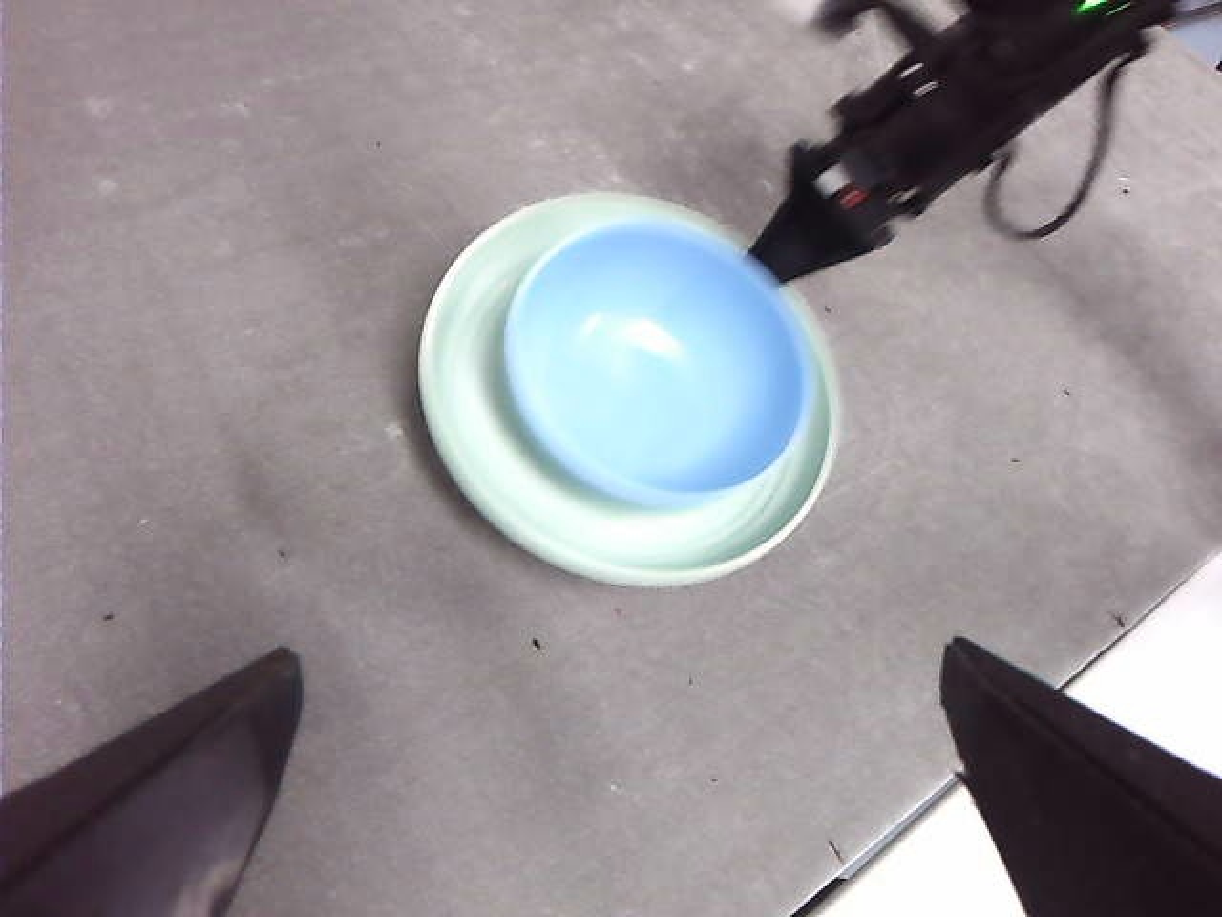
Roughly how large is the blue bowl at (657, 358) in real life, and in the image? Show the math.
Real size ≈ 14.7 cm
Edge pixels: (592, 232), (721, 490)
Size in pixels = √((721 - 592)² + (490 - 232)²) = 288 px
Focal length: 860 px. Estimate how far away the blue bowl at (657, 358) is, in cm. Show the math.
Distance = focal length · real size / size in pixels = 860 · 14.7 / 288 = 43.9 cm
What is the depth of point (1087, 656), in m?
0.46
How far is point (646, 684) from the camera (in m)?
0.40
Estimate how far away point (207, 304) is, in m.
0.47
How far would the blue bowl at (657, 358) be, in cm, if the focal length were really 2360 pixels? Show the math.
Distance = focal length · real size / size in pixels = 2360 · 14.7 / 288 = 120.5 cm
